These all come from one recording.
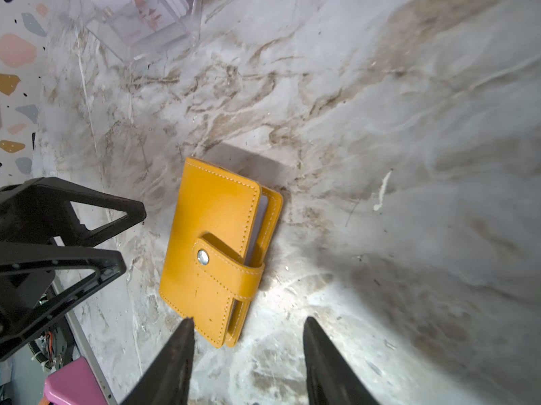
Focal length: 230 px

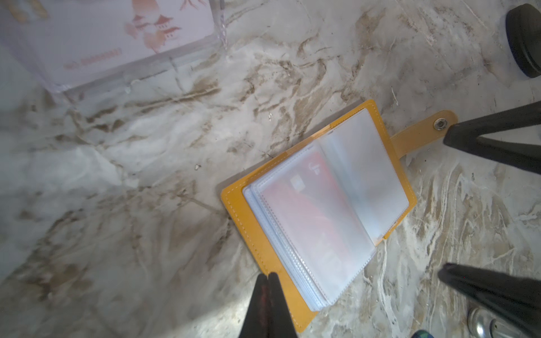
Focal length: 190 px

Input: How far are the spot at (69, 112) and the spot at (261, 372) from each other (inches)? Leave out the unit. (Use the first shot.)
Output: 16.4
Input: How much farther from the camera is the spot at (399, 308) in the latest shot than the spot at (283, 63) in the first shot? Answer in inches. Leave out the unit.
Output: 1.2
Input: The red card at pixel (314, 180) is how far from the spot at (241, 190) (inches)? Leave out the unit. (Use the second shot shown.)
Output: 2.1
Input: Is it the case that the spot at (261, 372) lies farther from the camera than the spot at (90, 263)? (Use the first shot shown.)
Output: Yep.
